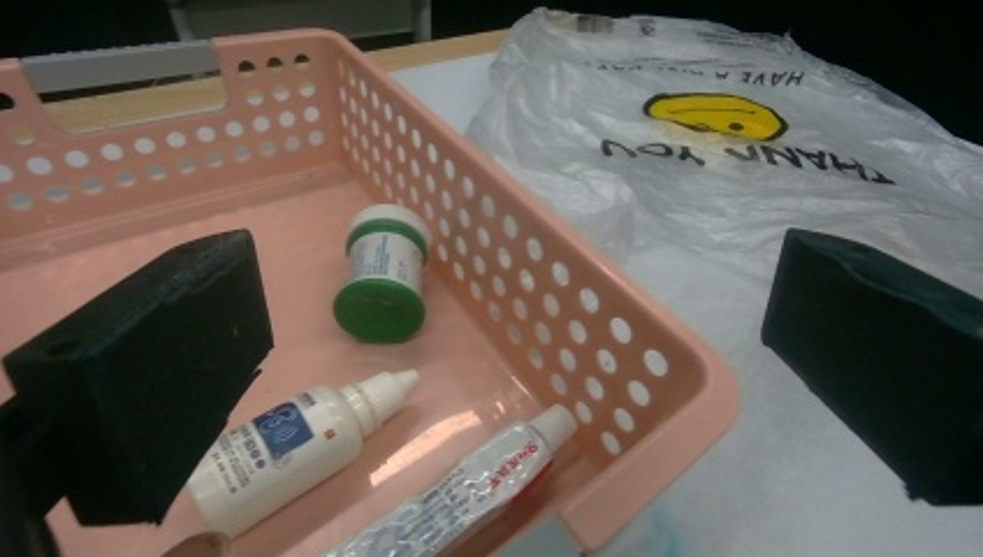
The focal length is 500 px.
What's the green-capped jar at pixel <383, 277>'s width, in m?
Approximately 0.031 m

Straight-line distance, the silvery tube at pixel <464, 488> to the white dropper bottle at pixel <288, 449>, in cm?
Approximately 6.0 cm

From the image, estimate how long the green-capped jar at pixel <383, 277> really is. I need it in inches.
Approximately 2.5 in

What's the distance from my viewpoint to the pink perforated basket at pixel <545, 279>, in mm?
Approximately 186 mm

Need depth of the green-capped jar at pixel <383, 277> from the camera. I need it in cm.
Approximately 21.1 cm

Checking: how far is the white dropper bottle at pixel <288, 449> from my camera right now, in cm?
Approximately 16.2 cm

